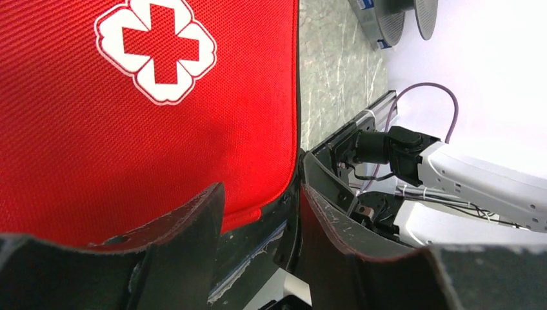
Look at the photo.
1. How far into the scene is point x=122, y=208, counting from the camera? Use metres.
0.143
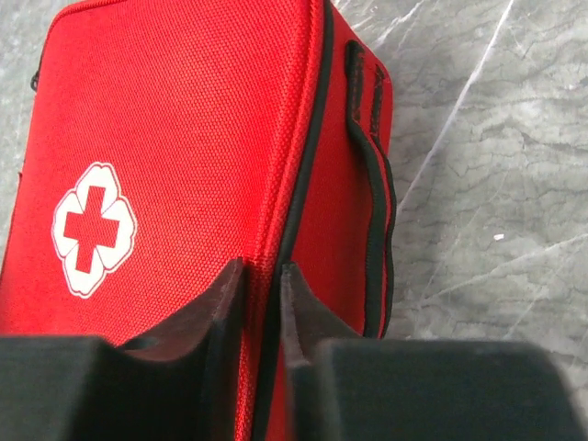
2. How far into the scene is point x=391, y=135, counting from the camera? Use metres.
0.223
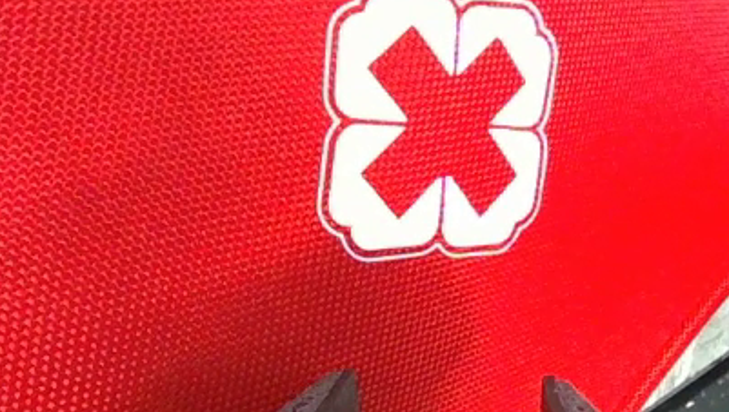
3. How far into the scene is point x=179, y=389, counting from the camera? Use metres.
0.149
